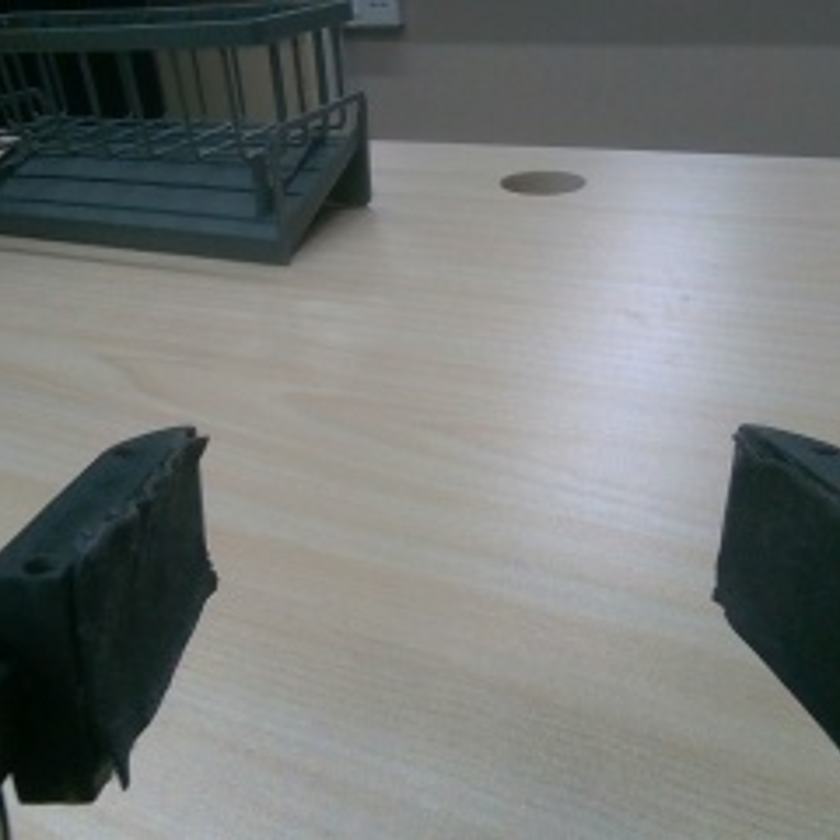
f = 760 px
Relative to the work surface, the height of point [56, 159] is 3 centimeters.
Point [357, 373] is 0 centimeters above the work surface.
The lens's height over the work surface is 14 centimeters.
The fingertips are 7 centimeters off the work surface.
